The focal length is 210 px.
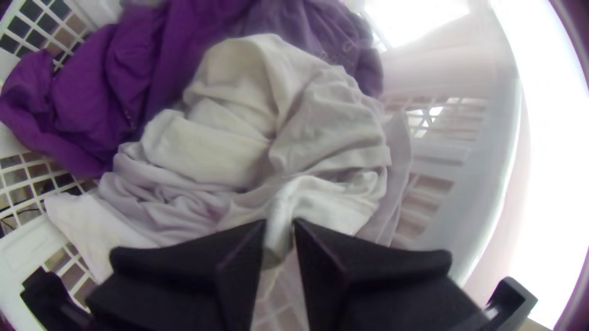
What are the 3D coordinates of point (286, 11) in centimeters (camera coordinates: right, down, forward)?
(0.9, -20.9, 22.3)

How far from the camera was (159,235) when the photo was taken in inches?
7.27

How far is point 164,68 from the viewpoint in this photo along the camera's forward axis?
19.8 cm

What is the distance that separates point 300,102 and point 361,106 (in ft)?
0.18

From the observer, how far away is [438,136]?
0.15 metres

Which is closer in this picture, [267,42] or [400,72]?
[267,42]

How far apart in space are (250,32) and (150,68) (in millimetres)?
132

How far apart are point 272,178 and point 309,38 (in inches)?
7.13

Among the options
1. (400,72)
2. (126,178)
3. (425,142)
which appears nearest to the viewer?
(425,142)

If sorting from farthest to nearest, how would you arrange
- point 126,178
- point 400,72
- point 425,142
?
point 400,72
point 126,178
point 425,142

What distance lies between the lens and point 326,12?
9.04 inches

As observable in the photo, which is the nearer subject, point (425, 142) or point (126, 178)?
point (425, 142)

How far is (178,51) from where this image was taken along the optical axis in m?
0.20

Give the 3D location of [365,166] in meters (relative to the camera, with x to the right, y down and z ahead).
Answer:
(0.065, -0.002, 0.151)

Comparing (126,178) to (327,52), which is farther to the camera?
(327,52)

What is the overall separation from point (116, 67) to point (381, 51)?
1.166 ft

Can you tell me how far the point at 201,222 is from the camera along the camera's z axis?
19.9 centimetres

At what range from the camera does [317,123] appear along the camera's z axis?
178mm

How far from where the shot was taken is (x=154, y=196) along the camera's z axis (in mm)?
195

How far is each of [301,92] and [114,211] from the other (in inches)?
9.44

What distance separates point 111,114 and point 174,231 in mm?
155

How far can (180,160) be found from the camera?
0.601ft

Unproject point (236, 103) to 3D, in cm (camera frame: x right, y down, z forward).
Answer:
(-4.1, -6.3, 19.0)
